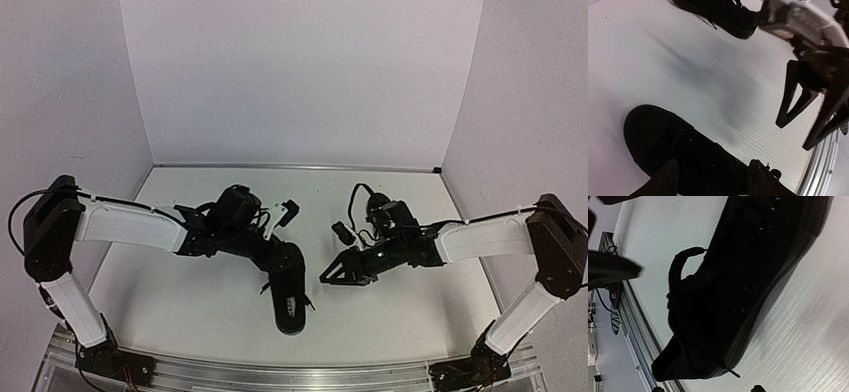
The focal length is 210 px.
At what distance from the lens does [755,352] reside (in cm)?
18.8

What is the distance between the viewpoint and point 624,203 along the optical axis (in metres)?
0.532

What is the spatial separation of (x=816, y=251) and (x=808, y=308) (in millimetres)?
44

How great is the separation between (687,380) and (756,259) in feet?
0.684

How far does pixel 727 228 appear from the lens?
15.0 cm

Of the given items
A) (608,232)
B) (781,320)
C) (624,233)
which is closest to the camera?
(781,320)

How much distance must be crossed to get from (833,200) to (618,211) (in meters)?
0.620

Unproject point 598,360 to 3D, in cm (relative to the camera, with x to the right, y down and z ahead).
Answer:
(-49.0, 27.5, 72.4)

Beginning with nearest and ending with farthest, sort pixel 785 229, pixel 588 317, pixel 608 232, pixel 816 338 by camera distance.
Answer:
pixel 785 229 < pixel 816 338 < pixel 608 232 < pixel 588 317

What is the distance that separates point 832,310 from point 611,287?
0.497m

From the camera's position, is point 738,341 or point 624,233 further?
point 624,233

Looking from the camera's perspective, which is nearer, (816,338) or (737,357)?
(816,338)

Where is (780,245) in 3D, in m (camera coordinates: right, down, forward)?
(0.041, -0.031, 0.129)

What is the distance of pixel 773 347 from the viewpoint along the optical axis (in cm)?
17.4

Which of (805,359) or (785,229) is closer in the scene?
(785,229)

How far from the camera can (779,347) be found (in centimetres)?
17.0

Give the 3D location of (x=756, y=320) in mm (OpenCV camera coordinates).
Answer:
(35, 24, 189)

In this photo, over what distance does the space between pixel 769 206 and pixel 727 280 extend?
0.060m

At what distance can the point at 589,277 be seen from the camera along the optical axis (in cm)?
11.0

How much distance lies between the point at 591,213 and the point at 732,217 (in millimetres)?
111

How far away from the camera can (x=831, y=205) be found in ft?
0.445

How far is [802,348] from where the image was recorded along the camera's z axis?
0.154 m

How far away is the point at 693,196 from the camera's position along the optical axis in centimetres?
26.8
